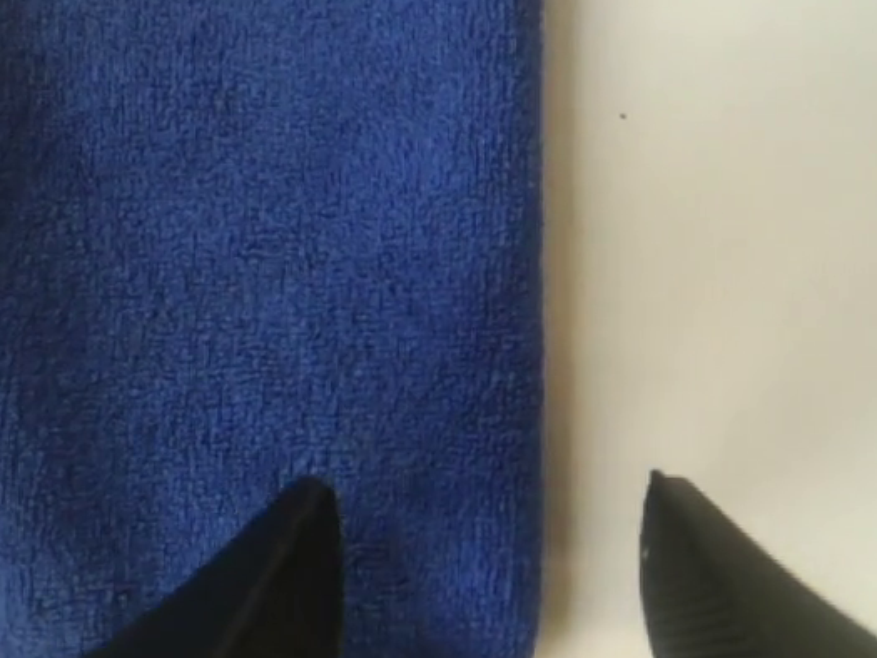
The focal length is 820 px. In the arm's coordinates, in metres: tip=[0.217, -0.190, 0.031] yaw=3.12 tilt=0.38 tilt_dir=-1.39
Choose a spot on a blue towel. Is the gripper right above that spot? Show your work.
Blue towel: at (244, 177)
Going straight down, the gripper lands at: (492, 522)
Gap right in the image: about -0.040 m
Gap up in the image: about 0.054 m
Image right, in the arm's axes = (cos(yaw), sin(yaw)) = (cos(3.12), sin(3.12)) = (-1.000, 0.022)
Image up, in the arm's axes = (-sin(yaw), cos(yaw)) = (-0.022, -1.000)
Move = gap right * image right + gap up * image up = -0.040 * (-1.000, 0.022) + 0.054 * (-0.022, -1.000) = (0.039, -0.055) m
Target = tip + move = (0.217, -0.190) + (0.039, -0.055) = (0.256, -0.245) m
Distance to move = sqrt(0.039^2 + (-0.055)^2) = 0.067 m
Lined up (within 0.02 m)? 0.067 >= 0.02, so no
